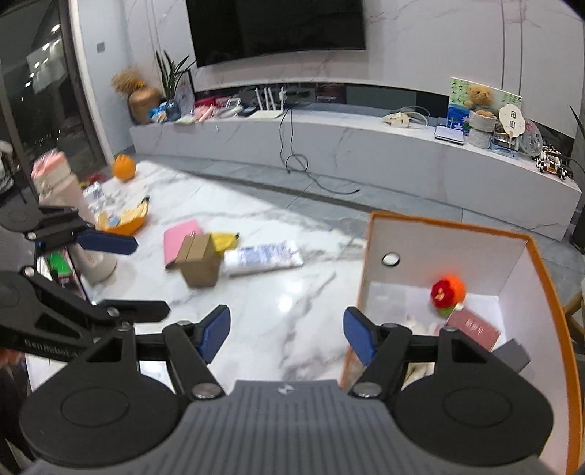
Question: Where along the depth axis is pixel (111, 111), counting from the camera?
Answer: 82.1 inches

Question: How far back from the lens is the TV bench at (366, 146)?
Answer: 49.3 inches

Question: Is the orange fruit at (124, 167) nearer the camera than the red-orange knitted flower at (448, 291) is?
Answer: nope

Question: Which has more distance from the camera: the maroon booklet at (474, 327) or the white-blue packet at (263, 258)?
Answer: the white-blue packet

Question: Is the pink-lidded cup at (62, 190) at less than 21 inches from the camera?
Answer: yep

Question: Less than 30 inches between the lens and the small cardboard box at (201, 261)?
Answer: yep

